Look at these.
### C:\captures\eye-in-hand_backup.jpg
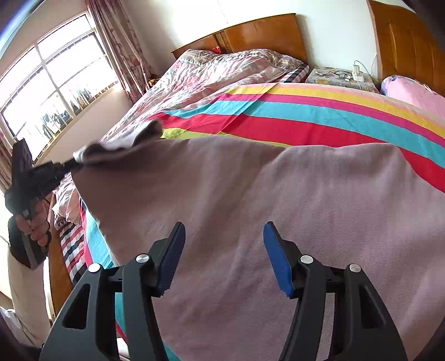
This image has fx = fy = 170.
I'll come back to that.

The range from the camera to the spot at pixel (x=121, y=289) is 2.4 inches.
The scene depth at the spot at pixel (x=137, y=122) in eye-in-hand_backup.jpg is 43.9 inches.
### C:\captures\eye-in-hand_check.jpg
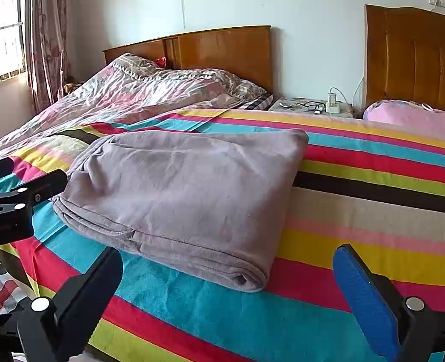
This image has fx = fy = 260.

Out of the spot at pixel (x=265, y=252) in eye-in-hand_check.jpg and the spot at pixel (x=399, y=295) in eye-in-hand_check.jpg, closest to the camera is the spot at pixel (x=399, y=295) in eye-in-hand_check.jpg.
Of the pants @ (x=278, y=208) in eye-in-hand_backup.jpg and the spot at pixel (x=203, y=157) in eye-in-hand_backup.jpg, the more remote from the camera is the spot at pixel (x=203, y=157) in eye-in-hand_backup.jpg.
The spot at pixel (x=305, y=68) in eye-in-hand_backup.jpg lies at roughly 37.4 inches from the camera.
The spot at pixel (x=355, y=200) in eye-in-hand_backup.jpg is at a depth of 5.0 inches.
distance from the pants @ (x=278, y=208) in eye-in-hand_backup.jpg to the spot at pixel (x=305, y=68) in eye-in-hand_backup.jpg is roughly 51.5 inches
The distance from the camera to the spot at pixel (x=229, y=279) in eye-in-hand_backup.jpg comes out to 5.3 inches.
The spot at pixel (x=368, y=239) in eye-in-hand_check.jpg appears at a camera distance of 9.9 inches.
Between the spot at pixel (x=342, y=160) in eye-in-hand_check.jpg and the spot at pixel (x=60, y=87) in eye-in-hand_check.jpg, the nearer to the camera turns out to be the spot at pixel (x=342, y=160) in eye-in-hand_check.jpg.
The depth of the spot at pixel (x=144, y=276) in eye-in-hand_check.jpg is 9.4 inches.
